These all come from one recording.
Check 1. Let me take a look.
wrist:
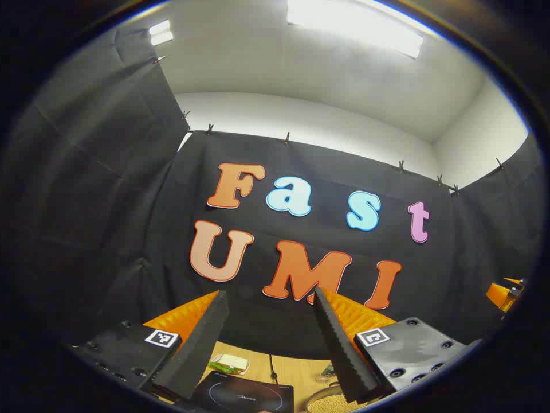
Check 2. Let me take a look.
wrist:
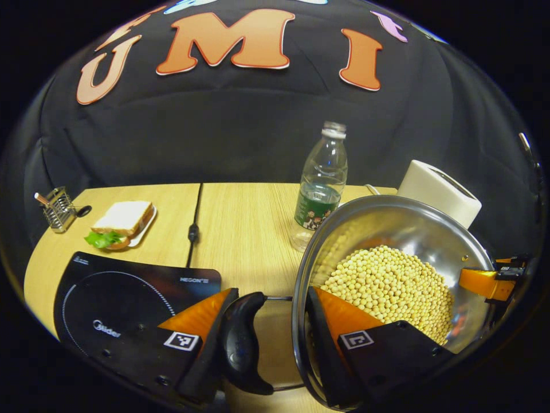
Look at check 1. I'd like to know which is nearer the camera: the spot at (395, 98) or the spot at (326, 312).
That's the spot at (326, 312).
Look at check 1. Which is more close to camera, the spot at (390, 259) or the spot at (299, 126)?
That's the spot at (390, 259).
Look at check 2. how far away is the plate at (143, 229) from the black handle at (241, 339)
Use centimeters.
Estimated: 32.0 centimeters.
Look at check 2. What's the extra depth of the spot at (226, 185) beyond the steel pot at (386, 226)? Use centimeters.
About 28.5 centimeters further away.
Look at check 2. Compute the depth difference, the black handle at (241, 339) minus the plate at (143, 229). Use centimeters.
About -21.2 centimeters.
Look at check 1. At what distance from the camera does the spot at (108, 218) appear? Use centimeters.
The spot at (108, 218) sits about 50.7 centimeters away.
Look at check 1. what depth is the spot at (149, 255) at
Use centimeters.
It's about 71.6 centimeters away.
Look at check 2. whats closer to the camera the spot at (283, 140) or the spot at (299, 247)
Going with the spot at (299, 247).
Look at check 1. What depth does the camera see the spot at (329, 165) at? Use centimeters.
Its depth is about 95.4 centimeters.
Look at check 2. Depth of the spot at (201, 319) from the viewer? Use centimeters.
8.1 centimeters from the camera.
